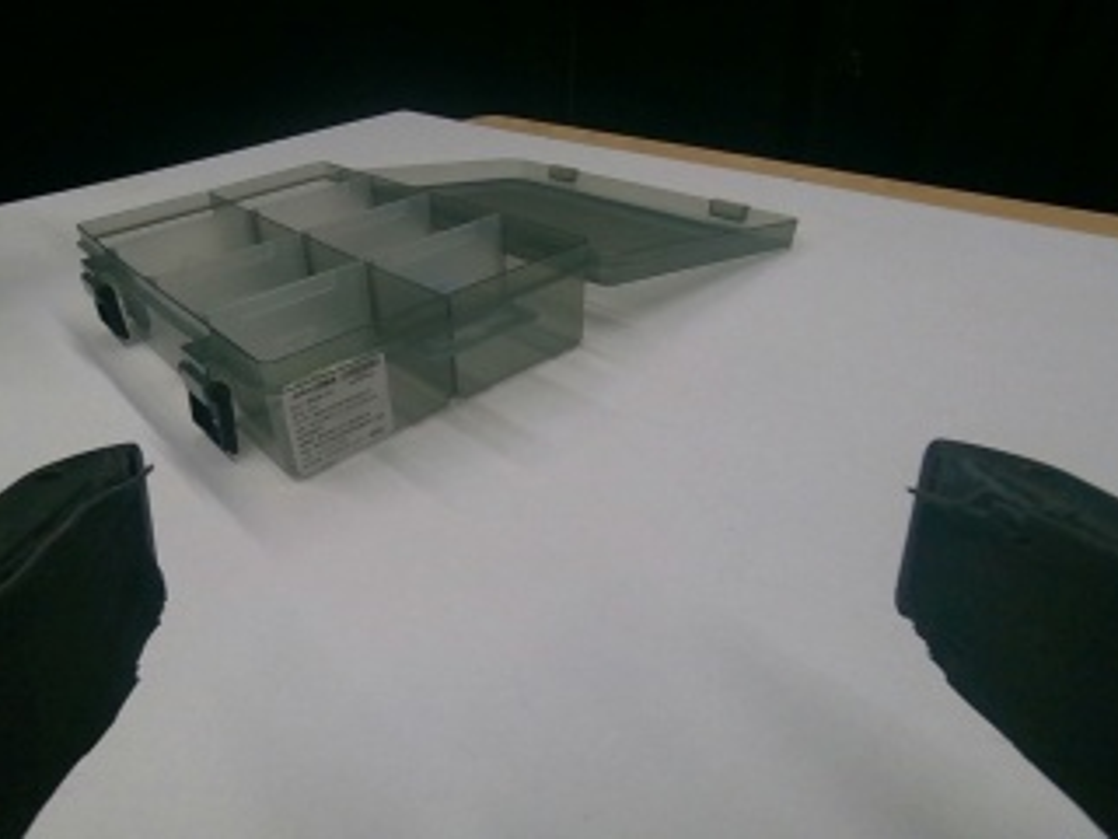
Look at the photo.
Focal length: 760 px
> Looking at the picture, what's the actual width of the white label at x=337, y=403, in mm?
33 mm
